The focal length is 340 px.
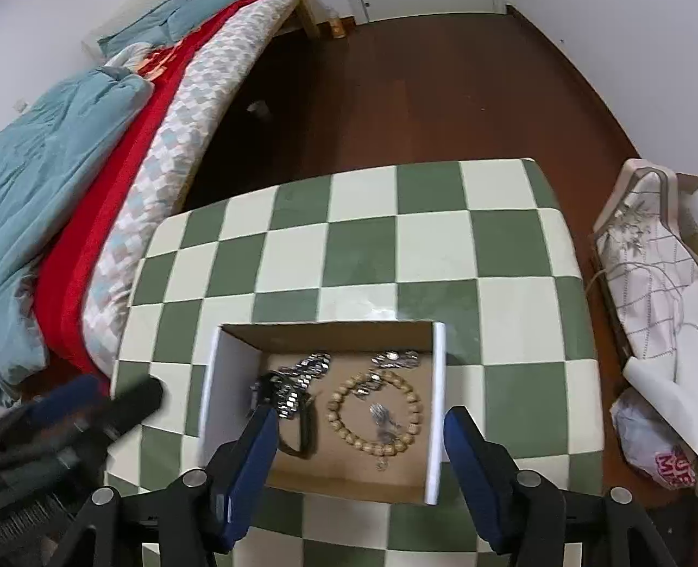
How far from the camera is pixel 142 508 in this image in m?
0.058

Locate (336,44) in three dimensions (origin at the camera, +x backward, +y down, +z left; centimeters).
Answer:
(-156.6, -138.4, 8.3)

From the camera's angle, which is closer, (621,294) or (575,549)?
(575,549)

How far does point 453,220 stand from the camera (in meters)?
0.326

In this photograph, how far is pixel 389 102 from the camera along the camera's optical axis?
3.782 feet

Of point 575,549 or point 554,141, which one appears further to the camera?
point 554,141

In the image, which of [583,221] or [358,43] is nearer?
[583,221]

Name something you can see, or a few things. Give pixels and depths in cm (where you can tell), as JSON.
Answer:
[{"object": "beaded bracelet", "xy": [374, 414]}, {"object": "silver watch band", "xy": [303, 373]}, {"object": "bed", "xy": [108, 175], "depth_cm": 56.0}, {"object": "desk", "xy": [396, 245], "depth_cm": 33.1}]

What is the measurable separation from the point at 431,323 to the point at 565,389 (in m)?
0.139

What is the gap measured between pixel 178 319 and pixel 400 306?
269 millimetres

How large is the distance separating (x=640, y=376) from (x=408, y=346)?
0.469 meters

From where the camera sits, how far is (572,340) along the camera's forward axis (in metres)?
0.242

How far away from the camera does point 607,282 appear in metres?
0.521

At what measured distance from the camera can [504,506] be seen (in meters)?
0.059

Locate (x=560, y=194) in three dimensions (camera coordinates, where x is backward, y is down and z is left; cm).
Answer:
(-79.7, -27.3, -59.4)

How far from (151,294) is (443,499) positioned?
43.2 cm

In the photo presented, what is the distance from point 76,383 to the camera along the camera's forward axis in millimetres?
161

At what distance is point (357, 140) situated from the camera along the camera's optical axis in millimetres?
1088
